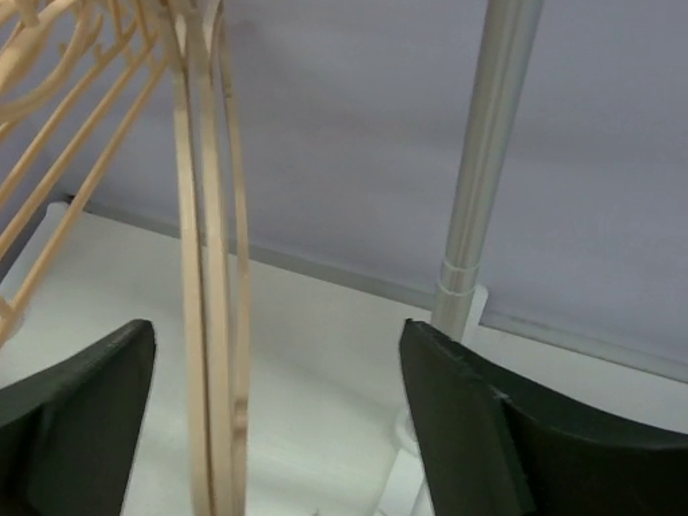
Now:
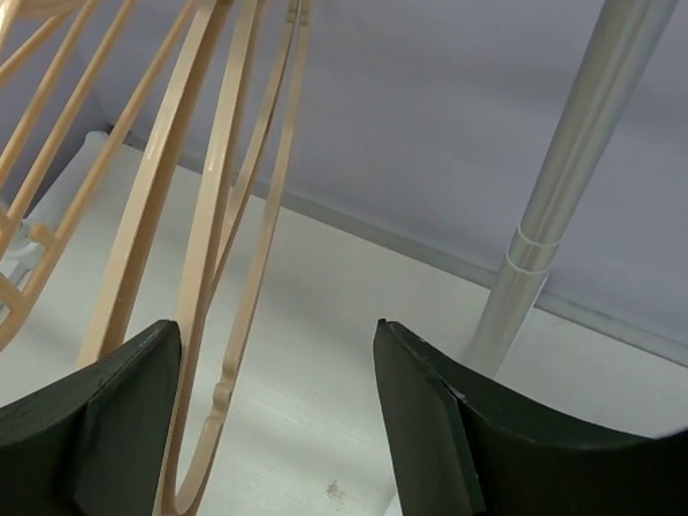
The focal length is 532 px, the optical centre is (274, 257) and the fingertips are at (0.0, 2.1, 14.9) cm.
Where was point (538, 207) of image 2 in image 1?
[455, 238]
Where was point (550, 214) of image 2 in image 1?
[465, 242]
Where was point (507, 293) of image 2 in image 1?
[443, 314]
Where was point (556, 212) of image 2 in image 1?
[469, 242]
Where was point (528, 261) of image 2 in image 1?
[456, 285]
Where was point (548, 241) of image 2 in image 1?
[469, 266]
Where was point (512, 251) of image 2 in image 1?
[443, 278]
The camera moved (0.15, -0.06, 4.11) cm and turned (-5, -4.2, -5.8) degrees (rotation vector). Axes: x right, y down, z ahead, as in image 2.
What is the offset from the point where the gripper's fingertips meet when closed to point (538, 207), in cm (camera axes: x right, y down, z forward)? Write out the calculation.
Same point in image 1: (455, 238)
Lens distortion: small
Corrected for the turn = (455, 238) rotated by (5, 4.2, 5.8) degrees = (504, 211)
Disparity in x = 504 - 538 = -34 px
Pixels from centre = 504 - 274 = 230 px
Depth = (focal length × move right - pixels from centre × move ahead) / disparity = (532 × 0.15 - 230 × 4.11) / (-34) = (79.8 - 945.3) / (-34) = -865.5 / (-34) = 25.5 cm
Right of the camera = (x - centre x) × depth / focal length = (538 - 274) × 25.5 / 532 = 12.7 cm
Down from the camera = (y - centre y) × depth / focal length = (207 - 257) × 25.5 / 532 = -2.4 cm
Offset = (right, down, depth) - fingertips = (12.7, -2.4, 25.5) - (0.0, 2.1, 14.9) = (12.7, -4.5, 10.6) cm
If I closed now, would that point be between the fingertips? no
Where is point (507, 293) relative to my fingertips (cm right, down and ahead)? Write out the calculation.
Same point in image 1: (443, 314)
Lens distortion: small
Corrected for the turn = (443, 314) rotated by (5, 4.2, 5.8) degrees = (481, 287)
Disparity in x = 481 - 507 = -26 px
Pixels from centre = 481 - 274 = 207 px
Depth = (focal length × move right - pixels from centre × move ahead) / disparity = (532 × 0.15 - 207 × 4.11) / (-26) = (79.8 - 850.77) / (-26) = -770.97 / (-26) = 29.7 cm
Right of the camera = (x - centre x) × depth / focal length = (507 - 274) × 29.7 / 532 = 13.0 cm
Down from the camera = (y - centre y) × depth / focal length = (293 - 257) × 29.7 / 532 = 2.0 cm
Offset = (right, down, depth) - fingertips = (13.0, 2.0, 29.7) - (0.0, 2.1, 14.9) = (13.0, -0.1, 14.8) cm
If I closed now, would that point be between the fingertips? no
